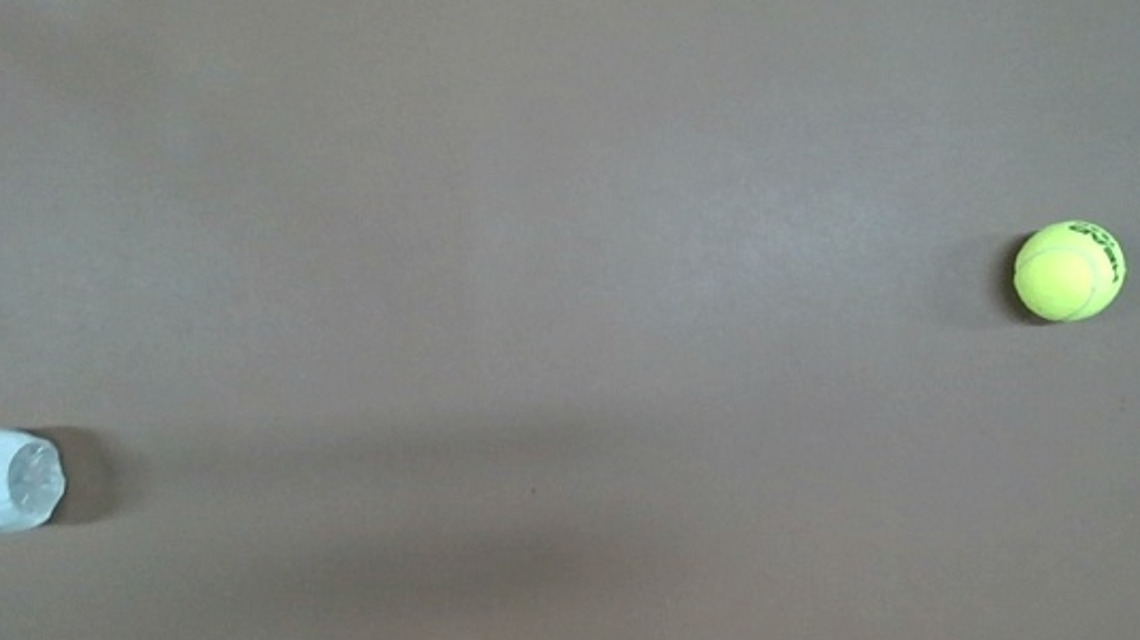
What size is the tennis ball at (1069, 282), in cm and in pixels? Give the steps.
Actual size ≈ 6.4 cm
Edge pixels: (1069, 222), (1069, 321)
Size in the image = 321 − 222 = 99 px
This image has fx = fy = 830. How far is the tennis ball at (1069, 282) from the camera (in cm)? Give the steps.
Depth = focal length × actual size ÷ size in the image = 830 × 6.4 ÷ 99 = 53.7 cm
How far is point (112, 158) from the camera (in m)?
0.592
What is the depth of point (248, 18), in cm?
57.6
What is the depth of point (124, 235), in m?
0.599
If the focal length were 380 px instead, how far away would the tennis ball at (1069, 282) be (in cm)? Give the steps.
Depth = focal length × actual size ÷ size in the image = 380 × 6.4 ÷ 99 = 24.6 cm
